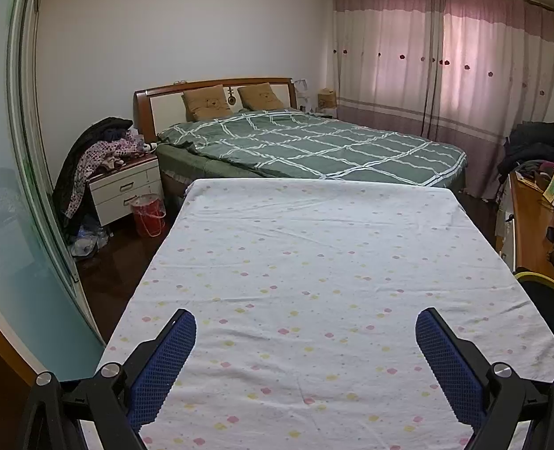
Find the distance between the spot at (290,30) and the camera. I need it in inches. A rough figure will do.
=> The spot at (290,30) sits 107 in from the camera.
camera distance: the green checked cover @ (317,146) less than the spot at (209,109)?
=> Yes
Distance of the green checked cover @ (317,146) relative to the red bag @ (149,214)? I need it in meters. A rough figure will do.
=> The 3D distance between the red bag @ (149,214) and the green checked cover @ (317,146) comes to 1.25 m.
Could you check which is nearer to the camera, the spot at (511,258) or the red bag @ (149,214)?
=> Checking the spot at (511,258) against the red bag @ (149,214), the one with less depth is the spot at (511,258).
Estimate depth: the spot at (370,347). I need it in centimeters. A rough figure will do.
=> The camera sees the spot at (370,347) at a depth of 26 cm.
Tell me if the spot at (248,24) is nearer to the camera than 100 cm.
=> No
